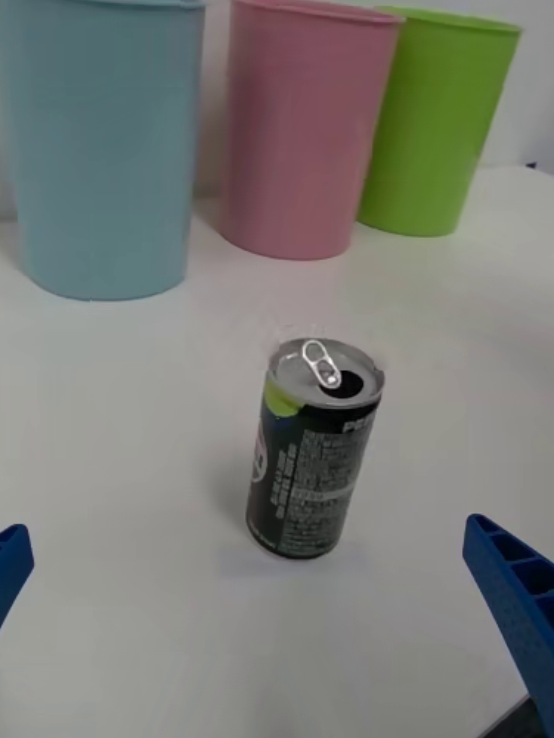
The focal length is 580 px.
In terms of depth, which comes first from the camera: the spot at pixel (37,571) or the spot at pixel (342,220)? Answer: the spot at pixel (37,571)
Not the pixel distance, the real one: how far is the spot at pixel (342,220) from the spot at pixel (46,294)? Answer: 303 mm
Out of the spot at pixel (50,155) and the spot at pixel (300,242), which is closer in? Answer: the spot at pixel (50,155)
